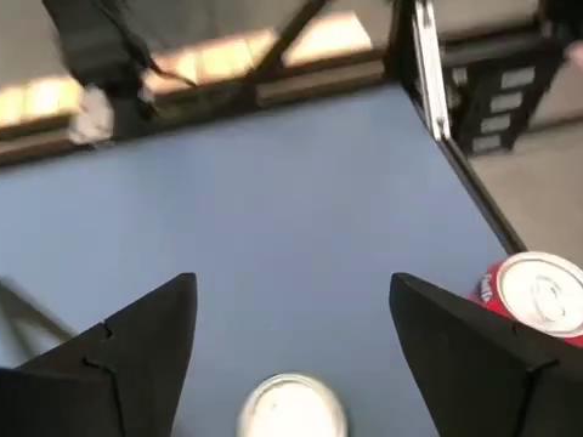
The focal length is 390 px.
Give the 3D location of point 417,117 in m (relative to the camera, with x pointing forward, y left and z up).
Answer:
(0.529, -0.162, 0.132)

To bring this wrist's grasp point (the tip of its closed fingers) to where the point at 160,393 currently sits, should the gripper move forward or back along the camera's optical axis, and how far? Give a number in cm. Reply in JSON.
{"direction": "back", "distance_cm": 3.3}

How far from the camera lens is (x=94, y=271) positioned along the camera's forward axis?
0.411 m

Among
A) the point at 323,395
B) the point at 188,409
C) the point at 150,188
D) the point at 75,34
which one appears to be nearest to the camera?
the point at 323,395

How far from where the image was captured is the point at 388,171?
1.560 ft

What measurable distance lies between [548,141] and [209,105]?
135.2cm

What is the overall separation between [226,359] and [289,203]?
0.188 m

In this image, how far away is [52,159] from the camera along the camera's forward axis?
52.0cm

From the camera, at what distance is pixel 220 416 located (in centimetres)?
32.0

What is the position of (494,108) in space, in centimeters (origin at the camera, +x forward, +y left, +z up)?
(63.8, -31.4, 17.1)

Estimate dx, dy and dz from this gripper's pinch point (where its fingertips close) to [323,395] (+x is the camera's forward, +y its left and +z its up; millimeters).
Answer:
(106, -17, -77)

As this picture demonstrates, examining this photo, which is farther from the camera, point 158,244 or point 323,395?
point 158,244

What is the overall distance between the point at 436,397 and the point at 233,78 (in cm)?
56.4

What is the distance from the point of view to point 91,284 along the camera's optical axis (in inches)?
15.77

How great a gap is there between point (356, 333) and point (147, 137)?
1.239ft

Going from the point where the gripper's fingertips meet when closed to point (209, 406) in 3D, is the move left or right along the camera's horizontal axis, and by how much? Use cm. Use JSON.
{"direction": "left", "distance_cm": 7.0}

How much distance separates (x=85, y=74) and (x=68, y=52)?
0.026 meters

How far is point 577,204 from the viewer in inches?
50.36

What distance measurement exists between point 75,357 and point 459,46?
65.0 cm

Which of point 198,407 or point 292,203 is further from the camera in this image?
point 292,203

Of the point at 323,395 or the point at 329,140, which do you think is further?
the point at 329,140

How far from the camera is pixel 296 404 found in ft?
0.700

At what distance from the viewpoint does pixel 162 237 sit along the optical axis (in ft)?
1.426

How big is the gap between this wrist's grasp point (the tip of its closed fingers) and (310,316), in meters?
0.272

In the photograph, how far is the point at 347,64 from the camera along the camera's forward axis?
1.902 ft

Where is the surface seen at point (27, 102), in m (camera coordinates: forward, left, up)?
(0.582, 0.416, 0.183)

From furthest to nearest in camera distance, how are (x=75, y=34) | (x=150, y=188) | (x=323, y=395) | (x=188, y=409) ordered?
(x=150, y=188) → (x=75, y=34) → (x=188, y=409) → (x=323, y=395)
